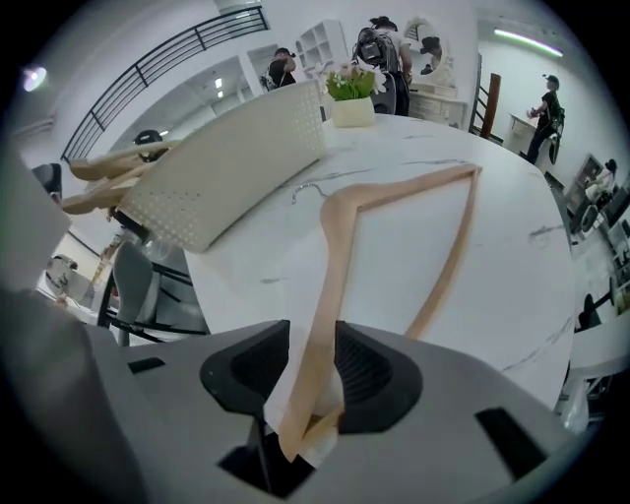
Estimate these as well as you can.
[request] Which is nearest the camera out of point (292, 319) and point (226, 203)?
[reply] point (292, 319)
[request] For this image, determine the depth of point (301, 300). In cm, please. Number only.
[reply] 13.9
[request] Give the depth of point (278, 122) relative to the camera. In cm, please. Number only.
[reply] 17.4
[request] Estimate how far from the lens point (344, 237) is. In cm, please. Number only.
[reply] 15.8
